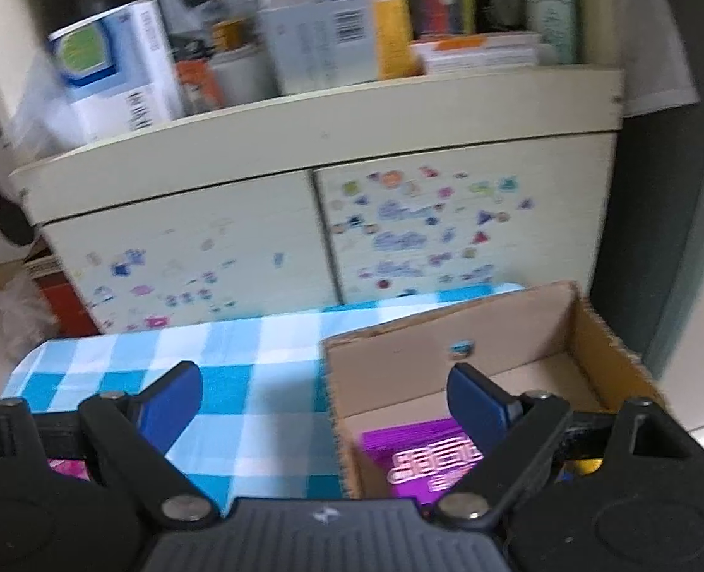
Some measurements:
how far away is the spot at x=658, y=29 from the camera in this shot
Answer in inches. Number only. 12.2
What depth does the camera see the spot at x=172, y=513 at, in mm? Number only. 54
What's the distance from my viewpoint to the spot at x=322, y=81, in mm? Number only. 325
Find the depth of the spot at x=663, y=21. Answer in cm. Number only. 30.5
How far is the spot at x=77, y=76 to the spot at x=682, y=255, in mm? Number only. 583
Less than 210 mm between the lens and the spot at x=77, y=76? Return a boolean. False
